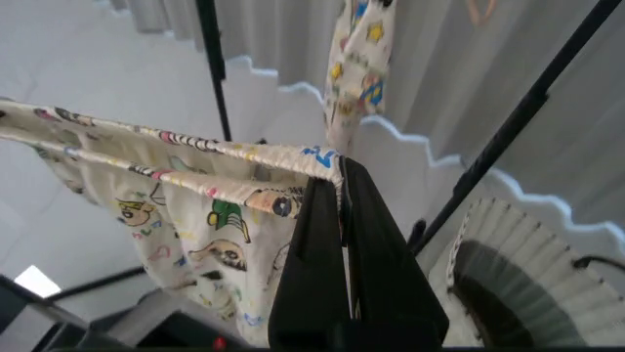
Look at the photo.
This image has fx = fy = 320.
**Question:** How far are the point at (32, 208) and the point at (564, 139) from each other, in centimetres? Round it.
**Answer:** 184 centimeters.

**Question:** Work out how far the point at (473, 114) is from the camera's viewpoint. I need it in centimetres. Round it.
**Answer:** 116 centimeters.

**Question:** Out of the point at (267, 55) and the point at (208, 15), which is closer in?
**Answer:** The point at (208, 15).

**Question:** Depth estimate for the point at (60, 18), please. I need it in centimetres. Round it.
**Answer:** 185 centimeters.

